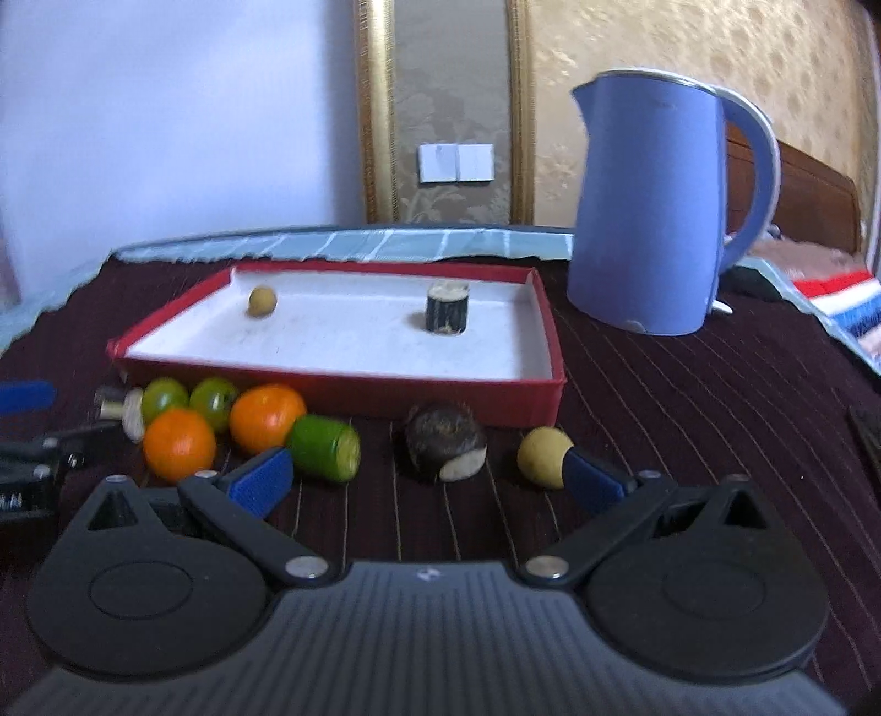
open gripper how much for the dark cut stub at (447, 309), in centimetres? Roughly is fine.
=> About 3 centimetres.
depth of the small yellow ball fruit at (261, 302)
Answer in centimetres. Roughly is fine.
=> The camera is 36 centimetres from the small yellow ball fruit at (261, 302).
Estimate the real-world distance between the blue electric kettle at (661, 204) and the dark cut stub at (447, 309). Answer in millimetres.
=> 199 millimetres
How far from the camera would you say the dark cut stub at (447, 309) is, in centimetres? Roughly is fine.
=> The dark cut stub at (447, 309) sits about 31 centimetres away.
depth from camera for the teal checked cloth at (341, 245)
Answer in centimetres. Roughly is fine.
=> That's 59 centimetres.
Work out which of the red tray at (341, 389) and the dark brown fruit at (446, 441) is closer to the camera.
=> I'd say the dark brown fruit.
